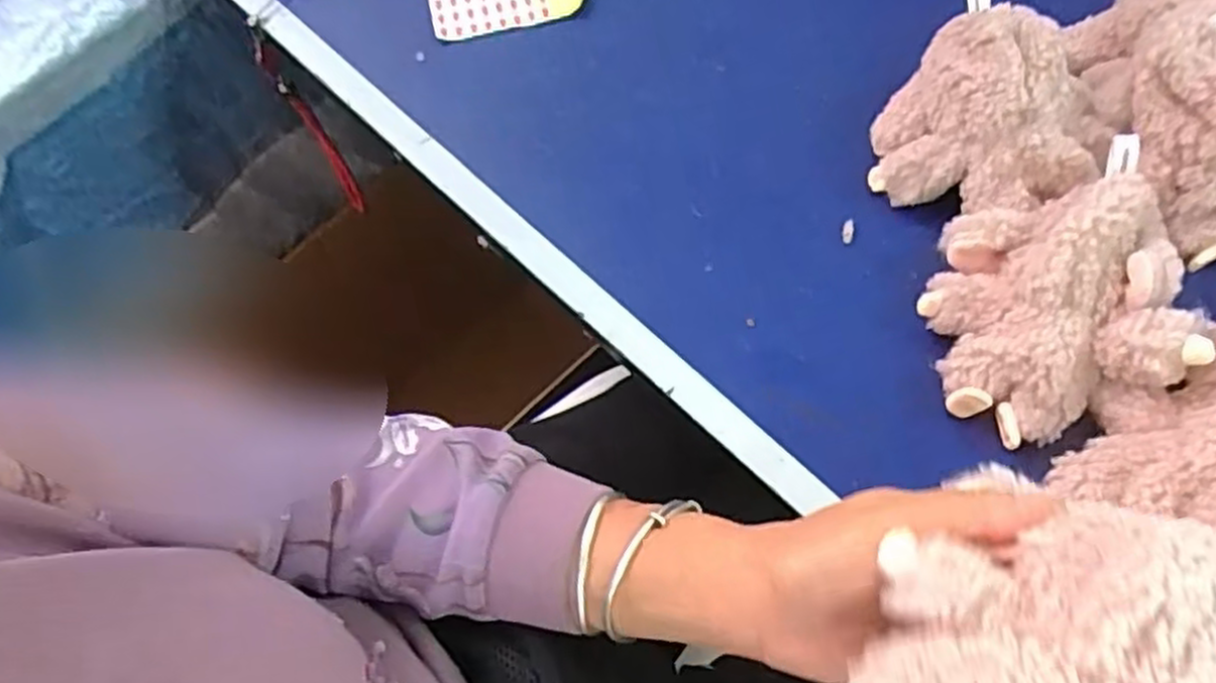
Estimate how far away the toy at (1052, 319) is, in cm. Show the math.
Opposite edges: (926, 325), (1177, 253)
Actual size ≈ 12.5 cm
Size in the image = √((1177 - 926)² + (325 - 253)²) = 261 px
Focal length ≈ 790 px
Distance from the camera = focal length · actual size / size in the image = 790 · 12.5 / 261 = 37.8 cm
